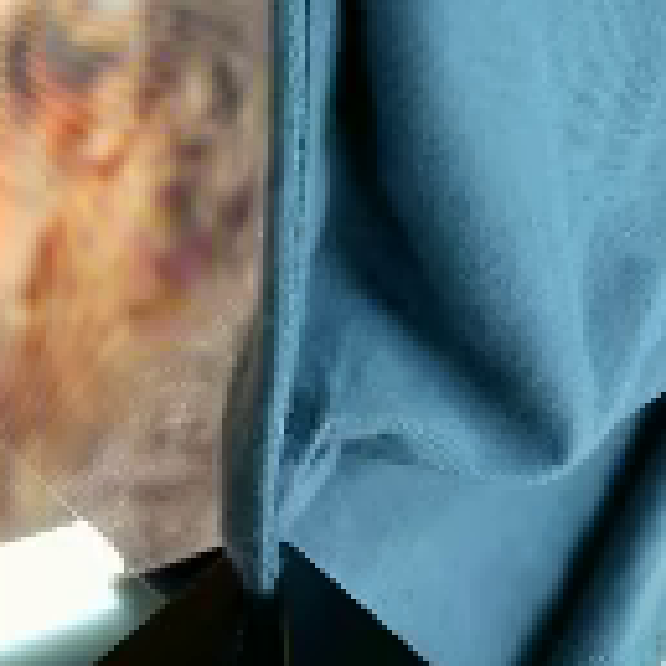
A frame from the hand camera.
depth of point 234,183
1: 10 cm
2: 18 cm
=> 2
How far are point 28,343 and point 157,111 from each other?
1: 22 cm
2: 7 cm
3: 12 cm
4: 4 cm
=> 4
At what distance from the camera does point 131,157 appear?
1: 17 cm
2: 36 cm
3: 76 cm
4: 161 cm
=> 1
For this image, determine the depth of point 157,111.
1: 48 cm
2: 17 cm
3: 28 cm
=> 2
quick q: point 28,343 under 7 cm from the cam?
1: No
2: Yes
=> 1
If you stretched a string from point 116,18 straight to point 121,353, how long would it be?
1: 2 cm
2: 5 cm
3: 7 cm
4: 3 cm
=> 2
